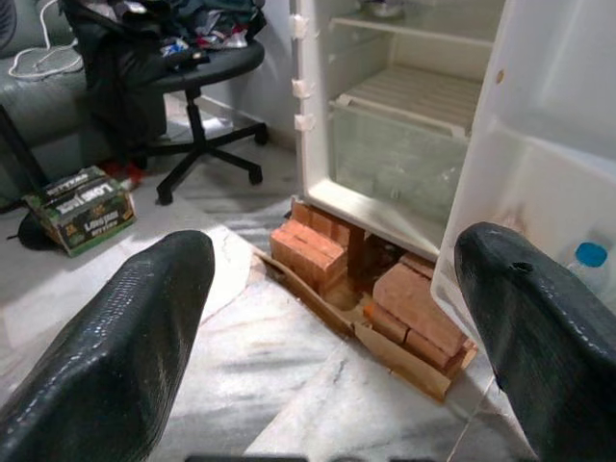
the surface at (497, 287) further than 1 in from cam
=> yep
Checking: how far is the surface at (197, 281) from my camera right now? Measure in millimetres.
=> 90
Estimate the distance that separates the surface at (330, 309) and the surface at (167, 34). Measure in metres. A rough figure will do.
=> 0.86
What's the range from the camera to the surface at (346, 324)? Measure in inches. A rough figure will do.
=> 35
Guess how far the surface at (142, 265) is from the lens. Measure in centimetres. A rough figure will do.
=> 7
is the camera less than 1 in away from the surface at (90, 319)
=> nope
